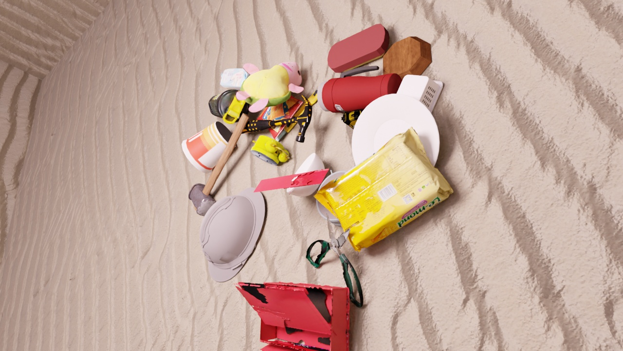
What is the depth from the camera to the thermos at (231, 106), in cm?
135.9
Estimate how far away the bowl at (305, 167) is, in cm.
107.2
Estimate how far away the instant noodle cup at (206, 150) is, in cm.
136.2
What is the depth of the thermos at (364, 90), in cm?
106.3
